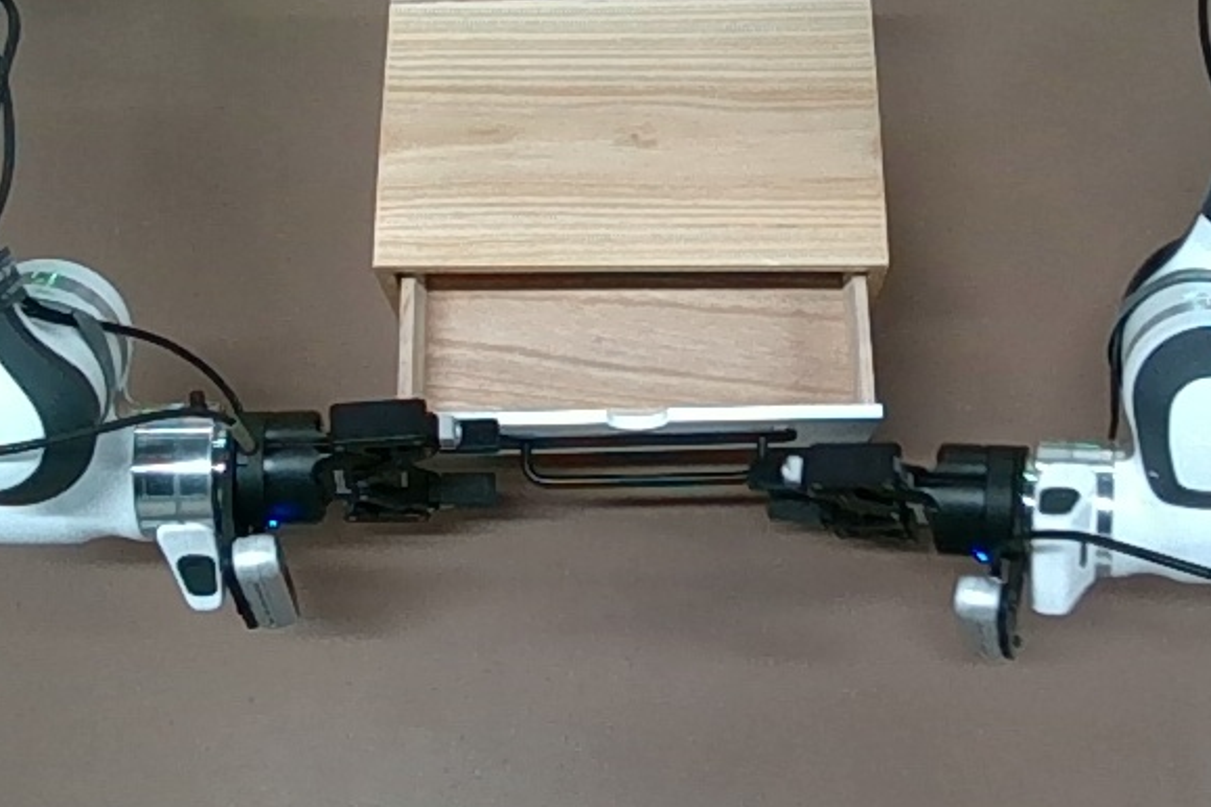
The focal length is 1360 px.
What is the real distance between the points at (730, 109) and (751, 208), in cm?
7.6
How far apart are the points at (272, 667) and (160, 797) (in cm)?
12.1
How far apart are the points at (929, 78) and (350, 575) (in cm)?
65.6
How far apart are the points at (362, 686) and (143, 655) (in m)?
0.171
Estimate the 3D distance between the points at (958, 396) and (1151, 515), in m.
0.299
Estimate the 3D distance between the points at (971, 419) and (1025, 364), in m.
0.066
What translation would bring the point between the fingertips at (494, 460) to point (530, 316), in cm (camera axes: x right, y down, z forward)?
1.8, -10.0, 8.6
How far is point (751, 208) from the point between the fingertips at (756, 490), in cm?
19.4
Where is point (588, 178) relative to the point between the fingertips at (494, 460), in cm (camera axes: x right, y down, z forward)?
6.2, -19.2, 2.6
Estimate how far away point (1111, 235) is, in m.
1.155
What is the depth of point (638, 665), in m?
1.042
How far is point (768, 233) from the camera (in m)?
0.923
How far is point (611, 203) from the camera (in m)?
0.931
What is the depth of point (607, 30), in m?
0.974
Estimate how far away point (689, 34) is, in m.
0.974
